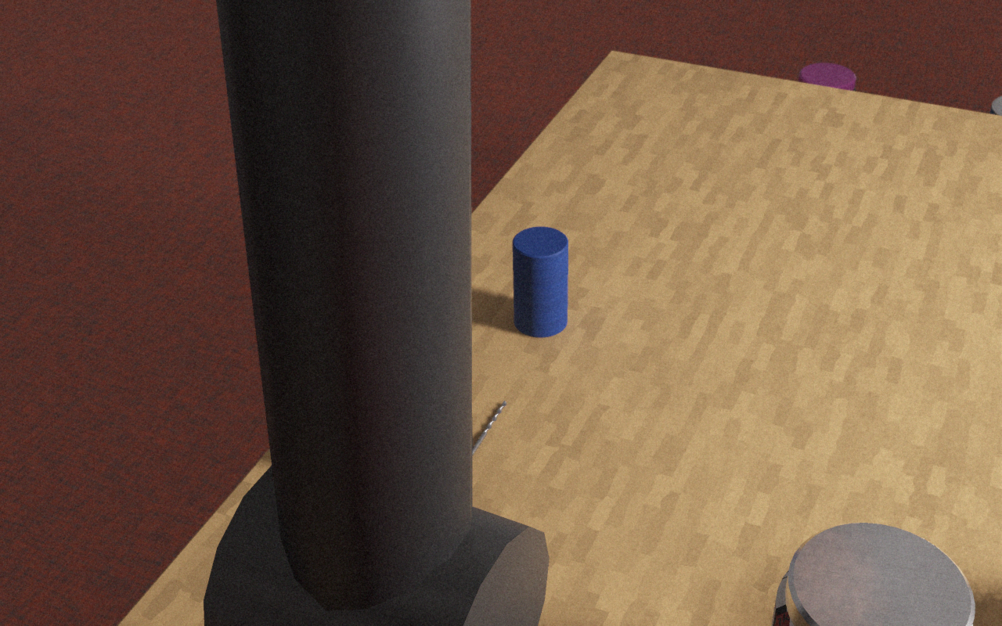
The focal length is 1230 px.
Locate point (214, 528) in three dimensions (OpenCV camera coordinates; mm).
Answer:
(-162, 122, 697)

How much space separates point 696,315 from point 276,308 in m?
0.48

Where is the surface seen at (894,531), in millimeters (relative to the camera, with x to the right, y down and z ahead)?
(175, 98, 549)

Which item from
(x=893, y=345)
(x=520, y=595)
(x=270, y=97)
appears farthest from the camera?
(x=893, y=345)

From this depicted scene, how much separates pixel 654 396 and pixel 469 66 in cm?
42.2

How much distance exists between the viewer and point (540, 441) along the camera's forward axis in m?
0.75

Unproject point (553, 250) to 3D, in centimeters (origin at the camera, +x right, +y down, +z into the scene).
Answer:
(3.4, -4.0, 79.3)

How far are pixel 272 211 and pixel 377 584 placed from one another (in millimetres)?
160

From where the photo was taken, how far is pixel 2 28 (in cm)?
352.6

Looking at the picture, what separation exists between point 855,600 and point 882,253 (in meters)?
0.43

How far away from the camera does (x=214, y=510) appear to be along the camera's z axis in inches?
78.16

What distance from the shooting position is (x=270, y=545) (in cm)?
49.8

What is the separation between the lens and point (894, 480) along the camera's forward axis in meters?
0.71

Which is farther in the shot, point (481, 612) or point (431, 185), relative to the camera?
point (481, 612)

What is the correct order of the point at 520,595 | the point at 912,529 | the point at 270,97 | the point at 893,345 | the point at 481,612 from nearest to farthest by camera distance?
the point at 270,97, the point at 481,612, the point at 520,595, the point at 912,529, the point at 893,345

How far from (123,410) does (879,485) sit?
1724 mm

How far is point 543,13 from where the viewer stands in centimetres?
352.2

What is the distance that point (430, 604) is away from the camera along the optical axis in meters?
0.47

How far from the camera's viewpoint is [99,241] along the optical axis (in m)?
2.63

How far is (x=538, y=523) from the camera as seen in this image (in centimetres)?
69.4

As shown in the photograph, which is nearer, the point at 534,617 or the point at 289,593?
the point at 289,593

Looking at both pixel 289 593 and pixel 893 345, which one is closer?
pixel 289 593

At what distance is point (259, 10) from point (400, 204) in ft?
0.24
